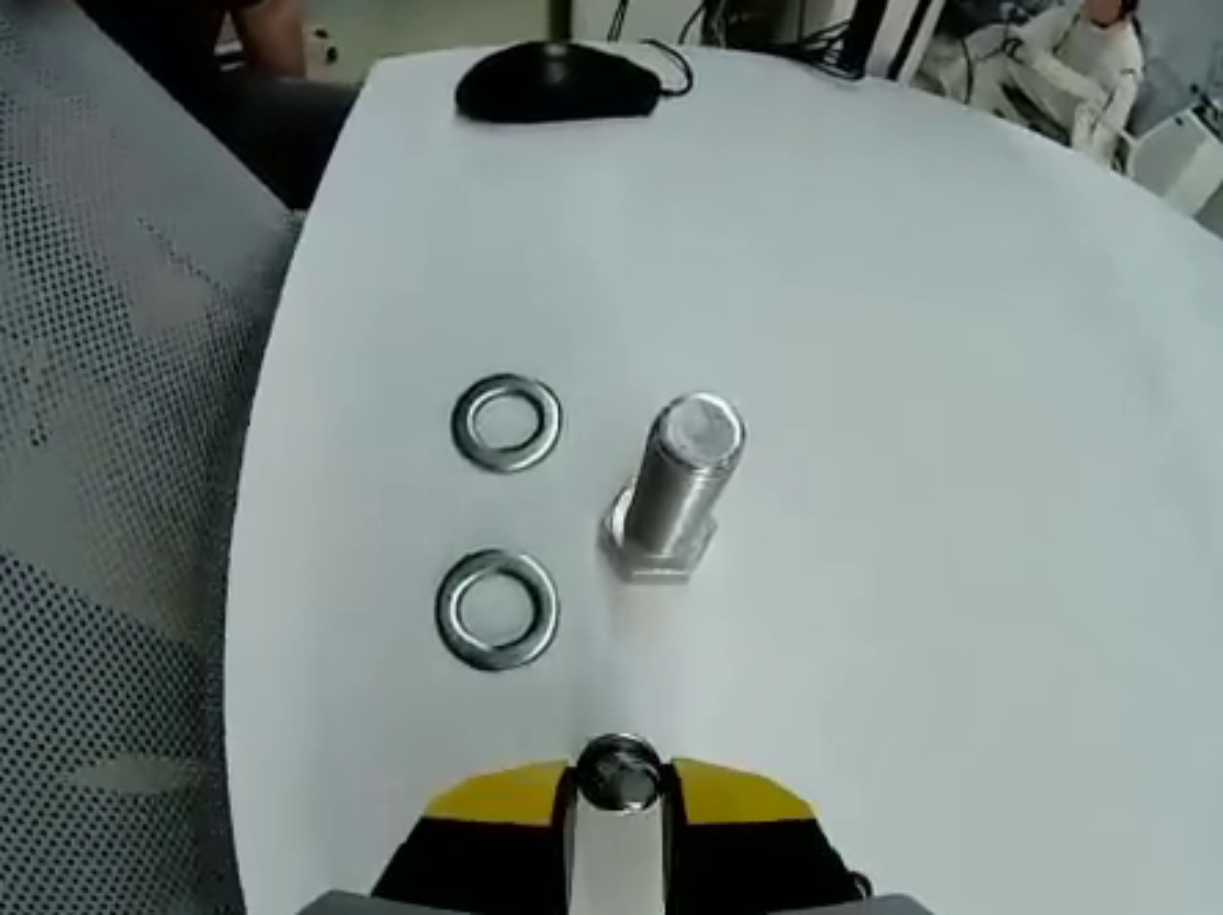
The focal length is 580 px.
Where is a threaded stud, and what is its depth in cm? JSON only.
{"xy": [674, 484], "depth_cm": 12.0}
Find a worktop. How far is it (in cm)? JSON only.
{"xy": [999, 460], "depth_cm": 19.6}
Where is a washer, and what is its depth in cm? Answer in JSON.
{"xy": [619, 776], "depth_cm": 11.8}
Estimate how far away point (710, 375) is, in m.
0.20
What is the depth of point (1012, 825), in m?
0.14
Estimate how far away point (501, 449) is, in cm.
18.3
